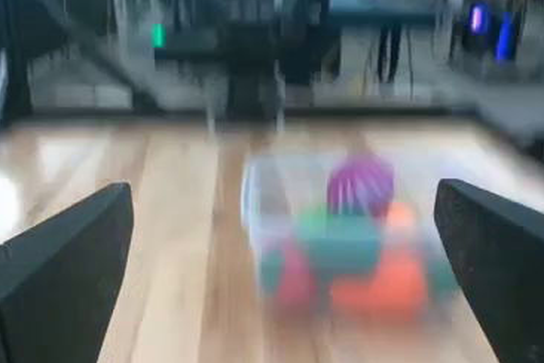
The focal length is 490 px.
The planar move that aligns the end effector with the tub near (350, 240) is 6.2 cm to the right and 13.2 cm down.
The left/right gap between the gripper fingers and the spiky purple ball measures 8.2 cm to the right.
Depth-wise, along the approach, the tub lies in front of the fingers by 17.5 cm.
